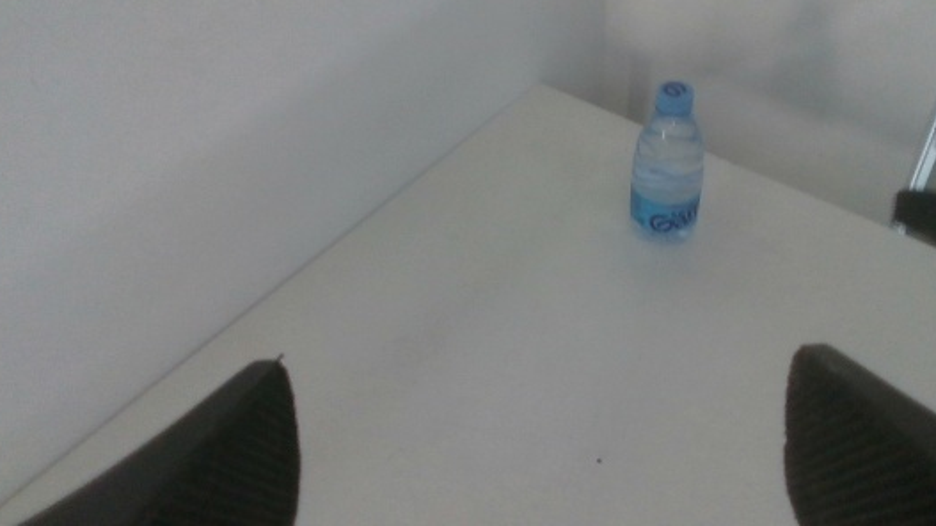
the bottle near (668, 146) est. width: 5.9 centimetres
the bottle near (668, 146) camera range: 68.6 centimetres
